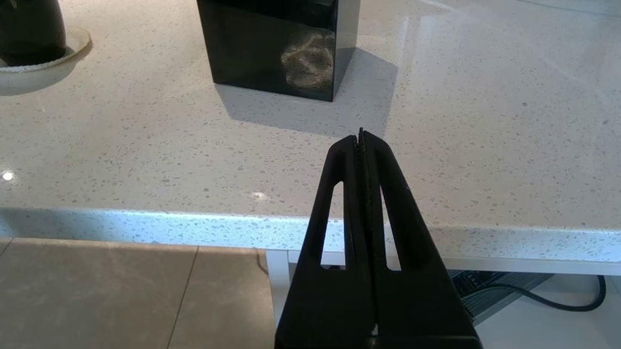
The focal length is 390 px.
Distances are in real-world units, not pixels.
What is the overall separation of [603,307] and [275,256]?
117.5 centimetres

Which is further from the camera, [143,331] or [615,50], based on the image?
[143,331]

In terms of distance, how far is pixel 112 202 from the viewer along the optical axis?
28.5 cm

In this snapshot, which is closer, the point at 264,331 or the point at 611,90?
the point at 611,90

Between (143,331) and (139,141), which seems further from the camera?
(143,331)

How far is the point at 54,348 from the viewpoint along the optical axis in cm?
109.9

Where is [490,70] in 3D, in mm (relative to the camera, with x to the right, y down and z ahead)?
(198, -115, 416)

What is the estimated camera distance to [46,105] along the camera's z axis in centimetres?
36.6

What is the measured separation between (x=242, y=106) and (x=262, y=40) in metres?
0.063

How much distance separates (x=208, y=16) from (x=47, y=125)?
0.557ft

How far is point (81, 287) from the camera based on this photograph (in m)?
1.214

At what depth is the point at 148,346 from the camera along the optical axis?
1098mm

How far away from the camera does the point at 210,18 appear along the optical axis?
0.354 m

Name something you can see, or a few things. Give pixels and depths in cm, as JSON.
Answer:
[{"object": "pale coaster", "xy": [75, 43], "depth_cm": 44.6}]

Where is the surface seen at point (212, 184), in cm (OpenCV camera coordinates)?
(-7.3, 0.8, 29.6)

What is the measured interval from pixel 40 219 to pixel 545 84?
0.479m

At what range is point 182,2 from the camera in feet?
1.729

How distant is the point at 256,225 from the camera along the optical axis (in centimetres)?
28.2
